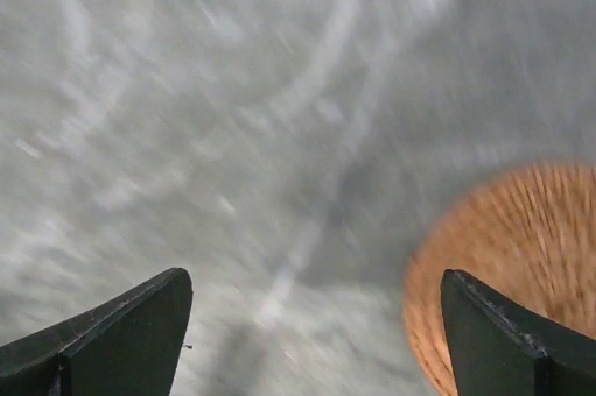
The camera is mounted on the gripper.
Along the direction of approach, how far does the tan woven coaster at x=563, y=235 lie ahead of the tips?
About 2.4 centimeters, forward only.
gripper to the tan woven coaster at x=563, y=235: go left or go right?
Looks like right.
